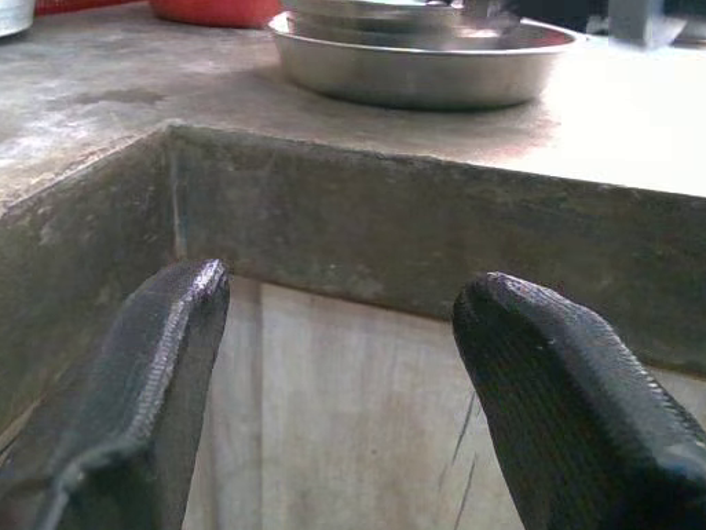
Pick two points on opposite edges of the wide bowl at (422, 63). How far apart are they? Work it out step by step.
True size: about 14.5 cm
Edge pixels: (281, 59), (551, 67)
Size in the image = sqrt((551 - 281)^2 + (67 - 59)^2) = 270 px
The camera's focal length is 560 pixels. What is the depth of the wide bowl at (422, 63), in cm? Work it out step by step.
Distance from the camera = focal length * true size / size in the image = 560 * 14.5 / 270 = 30.1 cm
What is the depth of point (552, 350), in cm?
7.2
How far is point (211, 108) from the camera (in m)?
0.284
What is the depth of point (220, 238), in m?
0.279
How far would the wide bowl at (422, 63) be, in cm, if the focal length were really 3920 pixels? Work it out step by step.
Distance from the camera = focal length * true size / size in the image = 3920 * 14.5 / 270 = 210.5 cm
